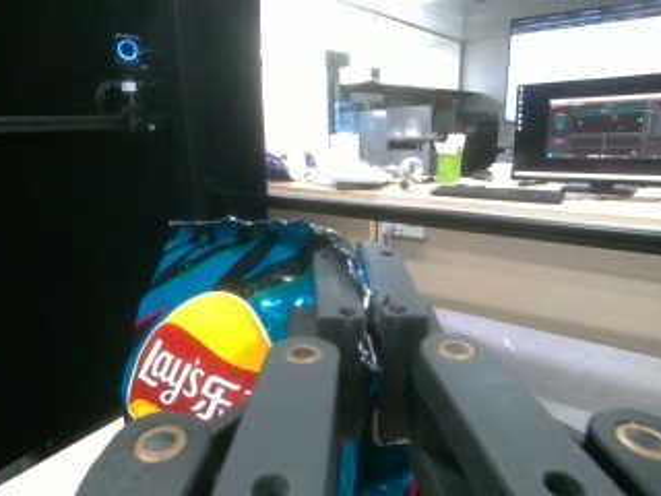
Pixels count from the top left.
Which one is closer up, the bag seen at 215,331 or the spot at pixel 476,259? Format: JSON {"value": "bag seen at 215,331"}
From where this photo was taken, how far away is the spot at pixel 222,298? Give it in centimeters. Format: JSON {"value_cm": 14.4}
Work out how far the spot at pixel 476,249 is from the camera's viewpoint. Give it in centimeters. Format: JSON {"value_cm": 155.4}
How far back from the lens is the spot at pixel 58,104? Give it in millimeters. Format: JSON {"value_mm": 1188}
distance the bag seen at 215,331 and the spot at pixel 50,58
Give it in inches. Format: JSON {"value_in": 53.0}
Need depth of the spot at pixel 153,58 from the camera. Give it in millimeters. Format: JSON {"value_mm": 1323}
